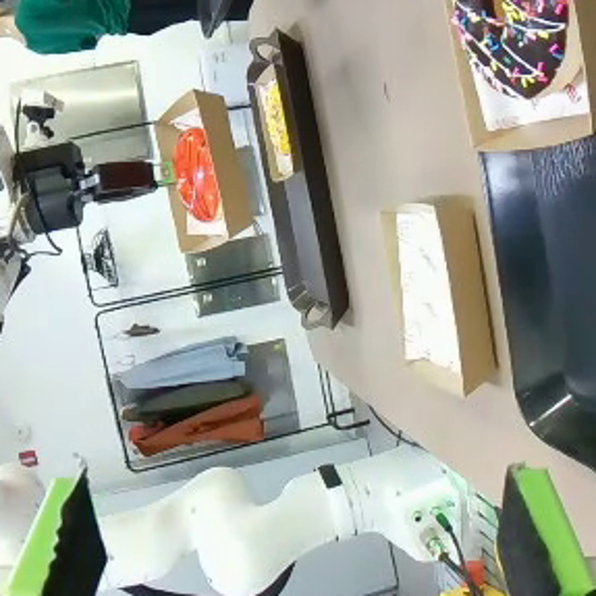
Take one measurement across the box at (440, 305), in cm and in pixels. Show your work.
True span ≈ 14.8 cm
Edge pixels: (425, 201), (454, 394)
Apparent span = sqrt((454 - 425)^2 + (394 - 201)^2) = 195 px
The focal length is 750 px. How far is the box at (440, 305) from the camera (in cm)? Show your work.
Depth = focal length * true span / apparent span = 750 * 14.8 / 195 = 56.9 cm
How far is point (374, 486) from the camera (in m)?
1.068
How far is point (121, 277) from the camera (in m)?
4.427
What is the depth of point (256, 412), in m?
4.542
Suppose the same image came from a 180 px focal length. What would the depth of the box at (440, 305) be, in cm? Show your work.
Depth = focal length * true span / apparent span = 180 * 14.8 / 195 = 13.7 cm
